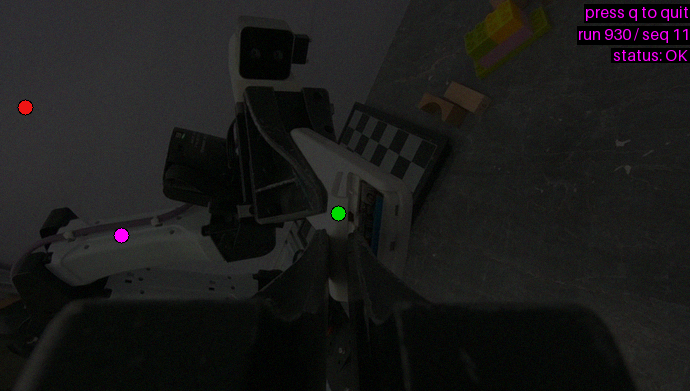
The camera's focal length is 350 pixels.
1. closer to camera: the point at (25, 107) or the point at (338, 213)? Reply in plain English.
The point at (338, 213) is nearer.
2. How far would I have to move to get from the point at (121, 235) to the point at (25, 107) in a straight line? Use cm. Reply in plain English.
Close to 42.9 centimeters.
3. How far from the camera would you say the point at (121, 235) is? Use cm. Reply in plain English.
I'd estimate 37.6 centimeters.
